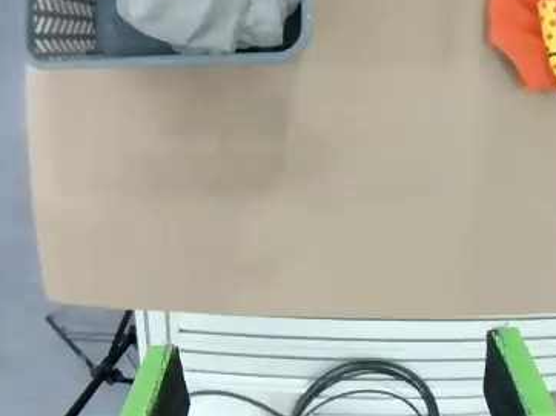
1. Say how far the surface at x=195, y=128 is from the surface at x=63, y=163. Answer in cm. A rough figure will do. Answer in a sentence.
The distance from the surface at x=195, y=128 to the surface at x=63, y=163 is 15 cm.
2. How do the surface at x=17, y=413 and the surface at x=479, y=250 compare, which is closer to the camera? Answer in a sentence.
Checking the surface at x=17, y=413 against the surface at x=479, y=250, the one with less depth is the surface at x=479, y=250.
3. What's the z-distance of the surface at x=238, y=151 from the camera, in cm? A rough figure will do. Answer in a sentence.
The camera sees the surface at x=238, y=151 at a depth of 51 cm.
